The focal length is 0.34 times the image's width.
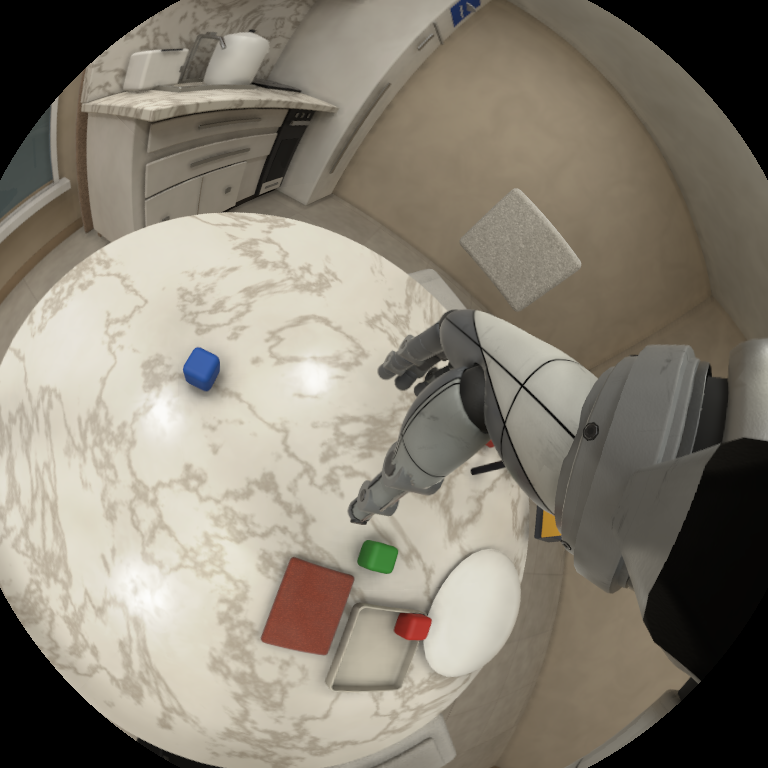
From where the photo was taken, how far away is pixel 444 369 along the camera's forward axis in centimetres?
20.2

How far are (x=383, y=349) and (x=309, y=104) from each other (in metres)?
1.651

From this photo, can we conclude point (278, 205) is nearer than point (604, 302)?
Yes

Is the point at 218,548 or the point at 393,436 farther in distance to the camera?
the point at 393,436

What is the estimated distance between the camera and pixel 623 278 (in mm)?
1751

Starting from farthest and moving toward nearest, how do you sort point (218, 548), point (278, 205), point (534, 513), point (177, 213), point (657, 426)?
point (534, 513) > point (278, 205) > point (177, 213) > point (218, 548) > point (657, 426)

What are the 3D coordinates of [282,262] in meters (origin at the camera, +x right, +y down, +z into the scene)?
(-0.192, -0.229, 0.433)

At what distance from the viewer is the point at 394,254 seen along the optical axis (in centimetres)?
213.9

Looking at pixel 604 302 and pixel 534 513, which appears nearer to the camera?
pixel 534 513

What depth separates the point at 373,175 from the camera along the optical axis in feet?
6.220

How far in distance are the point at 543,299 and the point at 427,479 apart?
2.975m

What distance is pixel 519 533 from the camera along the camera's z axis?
47.7 cm

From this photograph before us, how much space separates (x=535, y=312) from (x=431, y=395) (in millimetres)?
3046

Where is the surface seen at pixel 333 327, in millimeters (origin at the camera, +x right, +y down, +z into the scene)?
(-86, -97, 435)

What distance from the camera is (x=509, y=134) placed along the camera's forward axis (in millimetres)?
1255

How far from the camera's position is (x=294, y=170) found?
5.033 ft

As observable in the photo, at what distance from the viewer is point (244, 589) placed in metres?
0.207

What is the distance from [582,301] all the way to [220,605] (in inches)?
128.95

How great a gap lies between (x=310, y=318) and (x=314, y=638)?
0.473m

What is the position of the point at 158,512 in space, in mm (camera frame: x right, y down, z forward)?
(-254, 145, 192)

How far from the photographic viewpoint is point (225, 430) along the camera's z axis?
0.915 feet

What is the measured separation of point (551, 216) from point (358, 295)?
2.368m

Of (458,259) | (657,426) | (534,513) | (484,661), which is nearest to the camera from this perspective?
(657,426)
